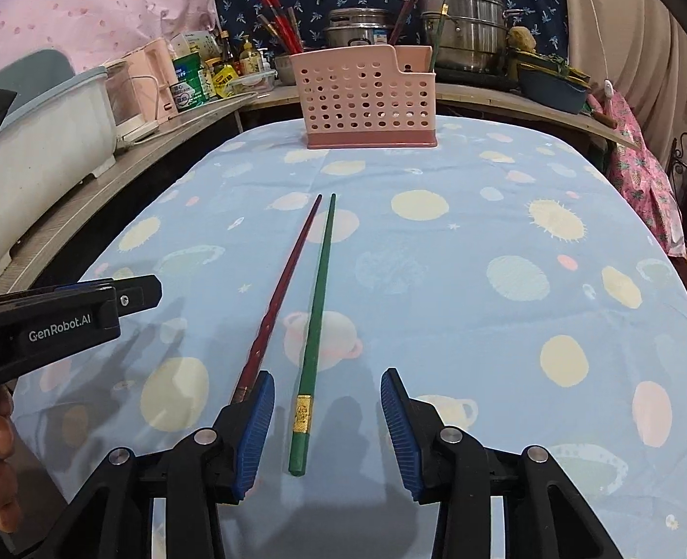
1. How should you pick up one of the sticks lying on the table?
I should grip it gently near its middle so it stays balanced and doesn't roll or snap.
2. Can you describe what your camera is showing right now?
My gripper is open over a table with a patterned cloth, where two thin sticks lie side by side in front of a container, with kitchen items in the background.
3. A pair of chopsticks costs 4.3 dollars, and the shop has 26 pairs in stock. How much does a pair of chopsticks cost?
A pair of chopsticks costs 4.3 dollars.
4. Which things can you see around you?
I can see a dark red stick, a green stick, a pink holder with holes, a light blue patterned cloth, metal pots, and some bottles and packets.
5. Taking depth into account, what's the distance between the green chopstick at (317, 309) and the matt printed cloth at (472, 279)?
104 millimetres or so.
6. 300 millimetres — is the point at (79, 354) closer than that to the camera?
yes
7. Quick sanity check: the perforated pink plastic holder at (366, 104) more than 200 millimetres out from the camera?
yes
